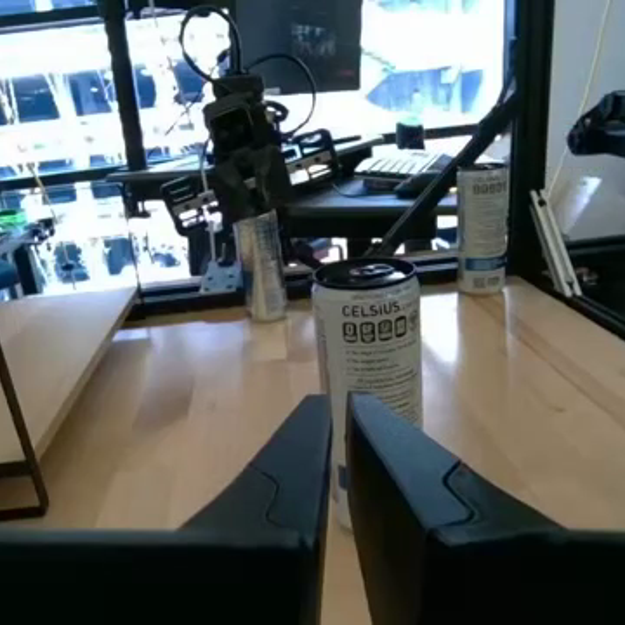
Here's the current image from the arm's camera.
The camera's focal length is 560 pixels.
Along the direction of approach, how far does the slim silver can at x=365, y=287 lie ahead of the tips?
approximately 15.8 cm
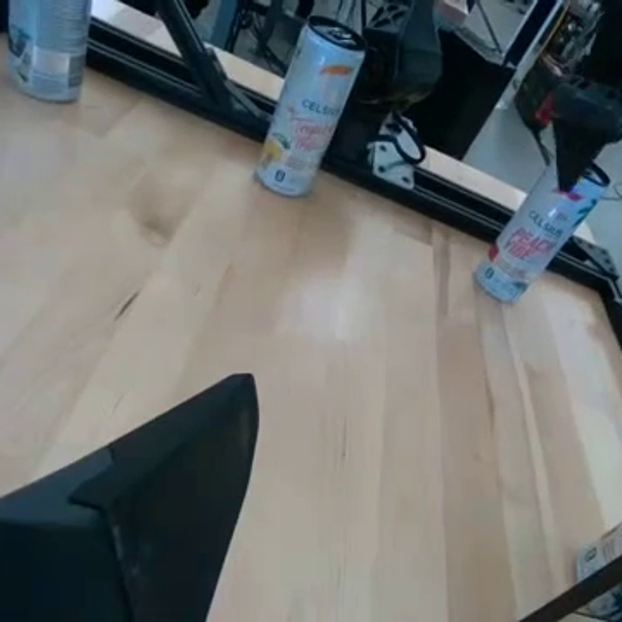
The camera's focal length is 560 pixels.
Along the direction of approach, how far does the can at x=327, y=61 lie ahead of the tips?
approximately 41.5 cm
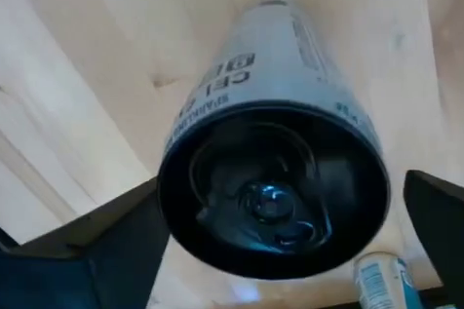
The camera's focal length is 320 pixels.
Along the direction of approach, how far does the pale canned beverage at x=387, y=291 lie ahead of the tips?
approximately 10.7 cm
